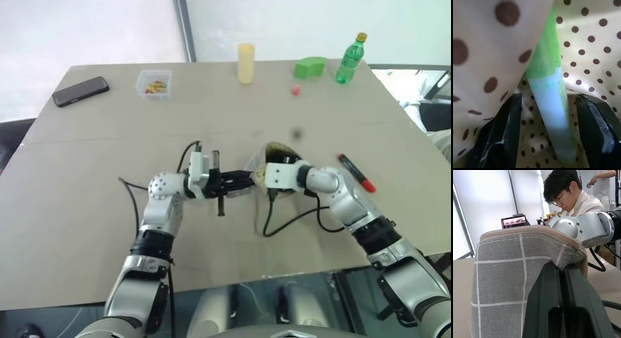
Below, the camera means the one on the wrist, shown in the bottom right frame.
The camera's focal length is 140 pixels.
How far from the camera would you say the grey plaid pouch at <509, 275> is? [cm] Estimated at 10.8cm.
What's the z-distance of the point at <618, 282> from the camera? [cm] It's about 26.0cm away.
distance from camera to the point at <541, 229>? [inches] The camera is 3.9in from the point at <541, 229>.
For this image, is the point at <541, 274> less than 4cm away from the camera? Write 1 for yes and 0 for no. 0
